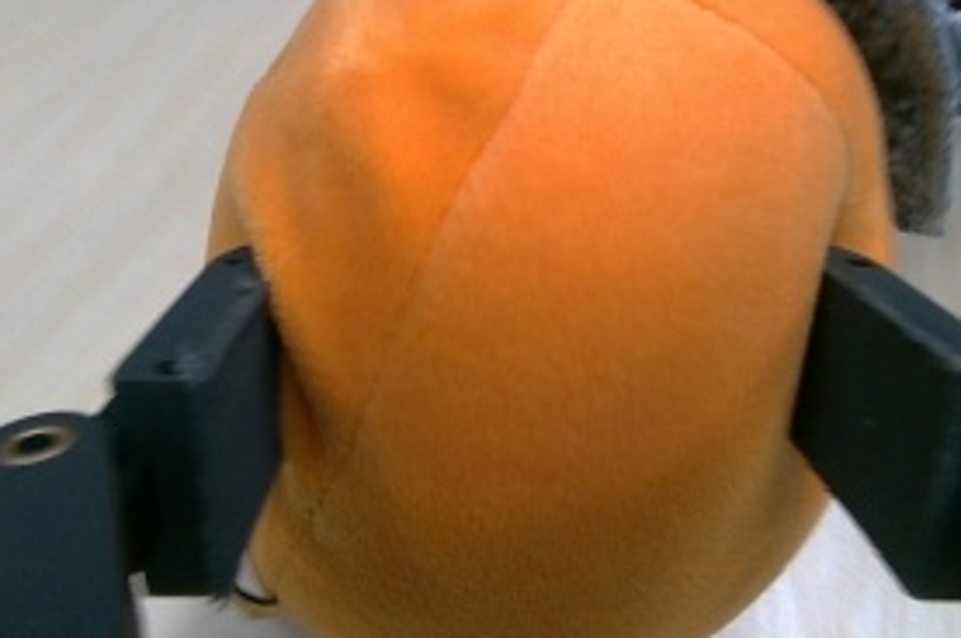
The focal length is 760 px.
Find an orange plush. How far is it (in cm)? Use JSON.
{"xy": [553, 175], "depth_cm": 7.2}
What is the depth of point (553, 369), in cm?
7.3
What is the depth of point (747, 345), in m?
0.08
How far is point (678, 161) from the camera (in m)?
0.07
